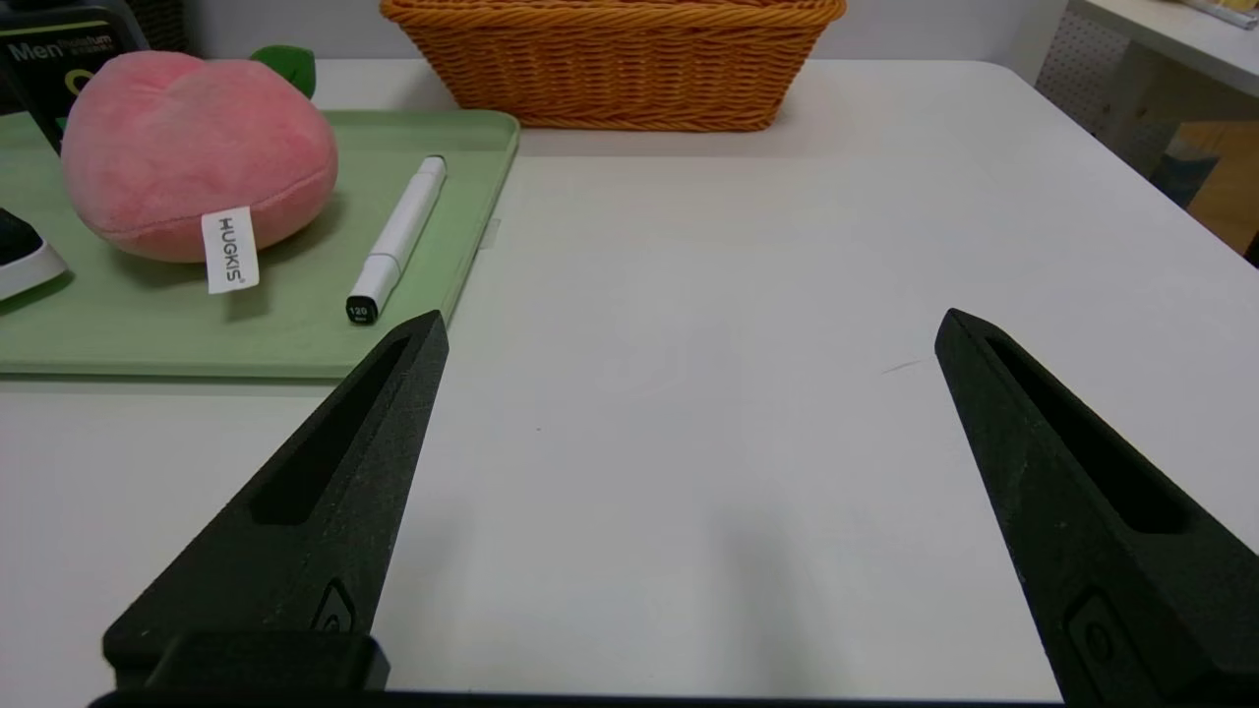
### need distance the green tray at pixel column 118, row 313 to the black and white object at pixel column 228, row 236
approx. 7 centimeters

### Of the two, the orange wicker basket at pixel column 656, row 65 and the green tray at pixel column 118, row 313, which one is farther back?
the orange wicker basket

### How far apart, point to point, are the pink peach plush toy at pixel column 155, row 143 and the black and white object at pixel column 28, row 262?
approx. 9 centimeters

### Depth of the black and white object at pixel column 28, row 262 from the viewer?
approx. 29 centimeters

